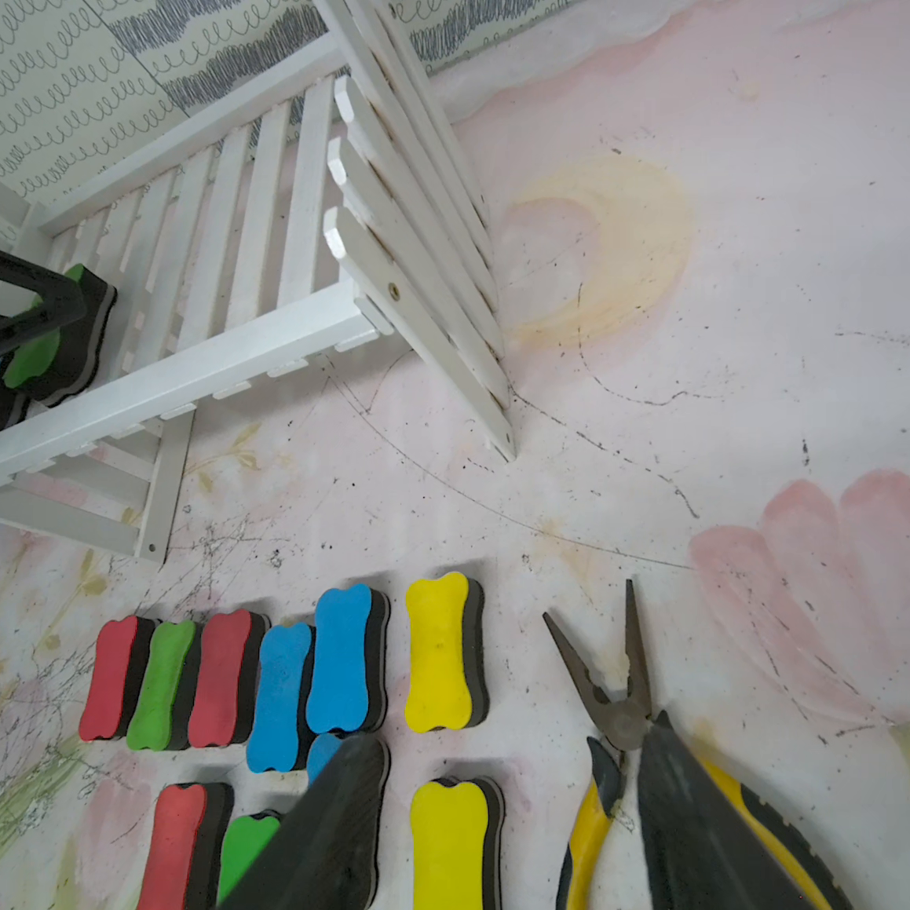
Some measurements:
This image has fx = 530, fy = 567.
### Which way in the onboard image, up or down, gets the tool pointing at the yellow eraser?
down

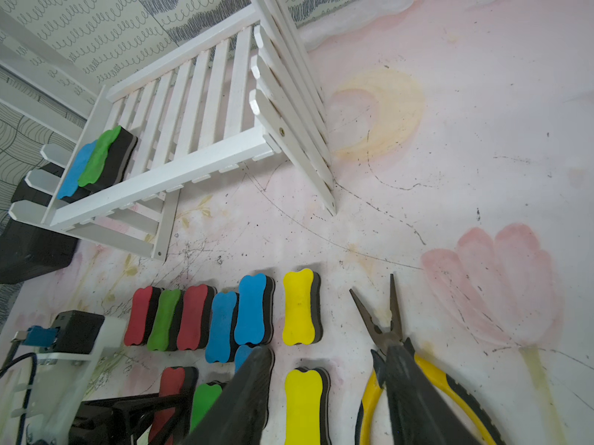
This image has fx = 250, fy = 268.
### Which way in the onboard image, up or down, gets the tool pointing at the yellow eraser at (303,405)?
down

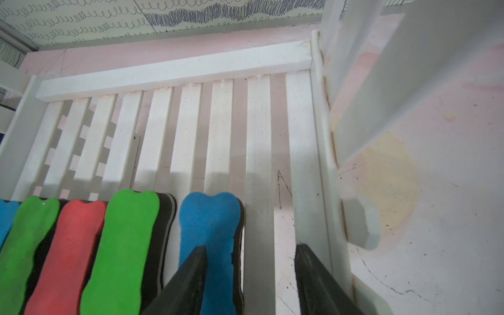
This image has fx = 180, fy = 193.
### Which way in the onboard image, up or down, gets the tool pointing at the end blue eraser at (207,217)?
up

